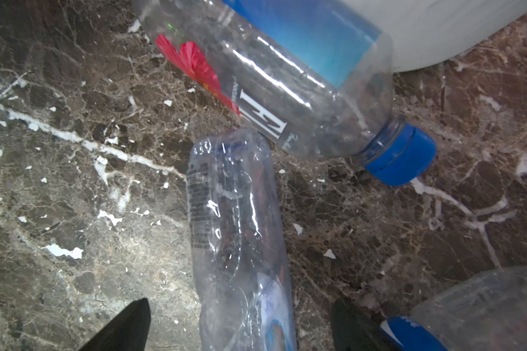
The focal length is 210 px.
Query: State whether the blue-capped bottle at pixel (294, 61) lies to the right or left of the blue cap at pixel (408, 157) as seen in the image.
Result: left
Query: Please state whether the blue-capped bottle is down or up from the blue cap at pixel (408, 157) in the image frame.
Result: up
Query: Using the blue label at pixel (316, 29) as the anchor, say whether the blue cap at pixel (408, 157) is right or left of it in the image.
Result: right
